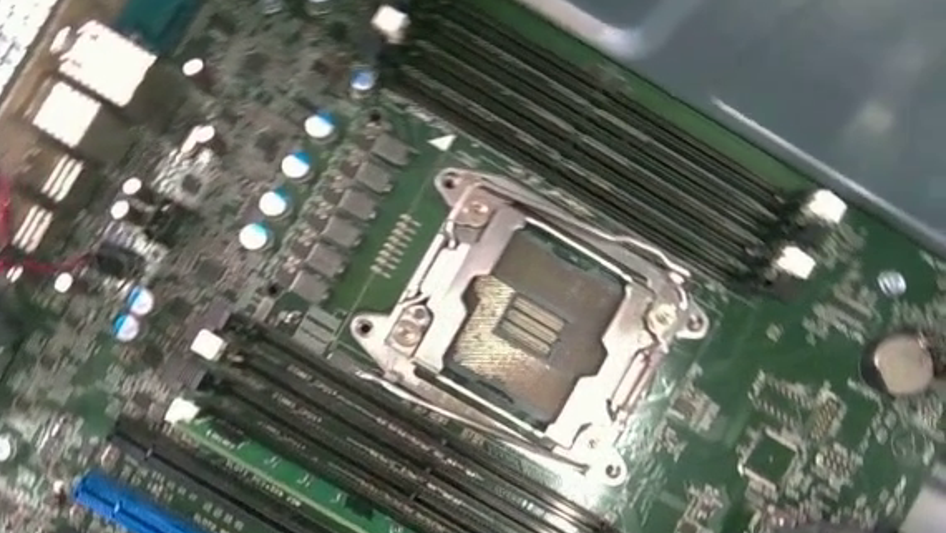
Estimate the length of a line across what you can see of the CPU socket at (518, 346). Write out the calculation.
Actual size: about 7.6 cm
Edges: (481, 426), (579, 219)
Size in the image = sqrt((579 - 481)^2 + (426 - 219)^2) = 229 px
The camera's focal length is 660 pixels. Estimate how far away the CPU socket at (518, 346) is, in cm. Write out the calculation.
Distance from the camera = focal length * actual size / size in the image = 660 * 7.6 / 229 = 21.9 cm
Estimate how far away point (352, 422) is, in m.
0.211
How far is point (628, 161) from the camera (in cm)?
21.9
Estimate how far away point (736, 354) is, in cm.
21.9
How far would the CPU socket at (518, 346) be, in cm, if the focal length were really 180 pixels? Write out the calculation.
Distance from the camera = focal length * actual size / size in the image = 180 * 7.6 / 229 = 6.0 cm
